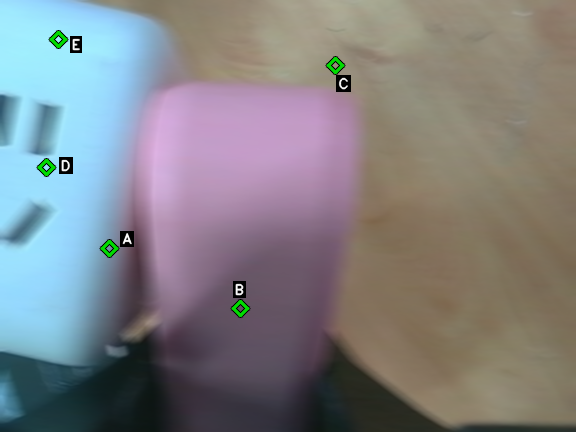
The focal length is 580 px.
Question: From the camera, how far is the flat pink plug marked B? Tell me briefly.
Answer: About 9.1 centimeters.

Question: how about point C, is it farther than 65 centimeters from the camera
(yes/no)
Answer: No

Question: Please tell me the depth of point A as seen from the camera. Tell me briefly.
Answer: Approximately 8.6 centimeters.

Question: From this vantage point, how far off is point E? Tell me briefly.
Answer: 8.3 centimeters, roughly.

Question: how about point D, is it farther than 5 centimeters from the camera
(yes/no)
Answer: Yes

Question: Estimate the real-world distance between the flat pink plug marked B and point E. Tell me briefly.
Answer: About 4.8 centimeters, straight-line.

